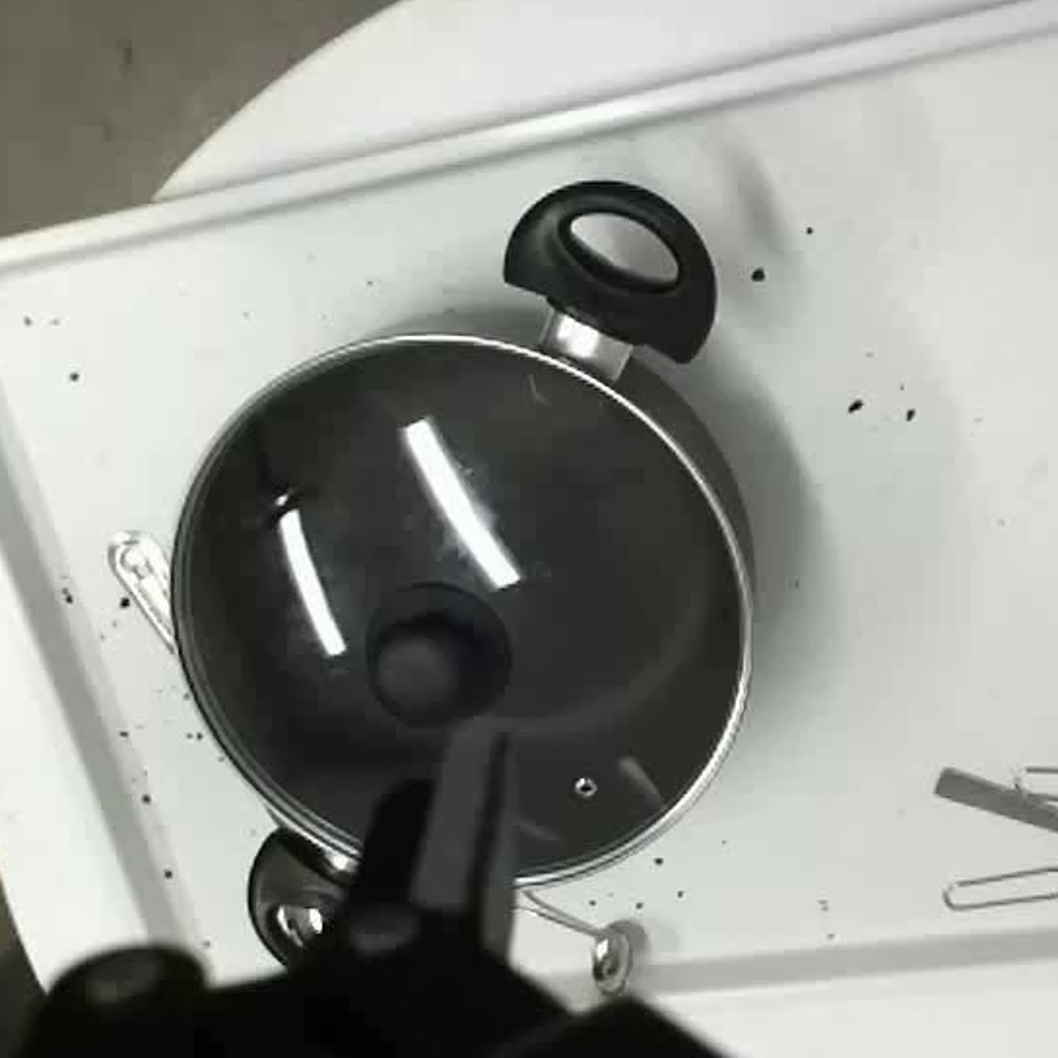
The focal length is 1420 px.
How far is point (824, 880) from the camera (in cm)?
73.9
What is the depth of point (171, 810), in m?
0.783
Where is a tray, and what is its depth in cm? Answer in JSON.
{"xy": [1047, 393], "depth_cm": 62.2}
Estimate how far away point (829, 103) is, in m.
0.589
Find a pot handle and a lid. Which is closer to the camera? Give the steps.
Pot handle: at (641, 309), depth ≈ 52.9 cm
Lid: at (451, 552), depth ≈ 69.2 cm
Comparison: 52.9 < 69.2
Closer to the camera: pot handle
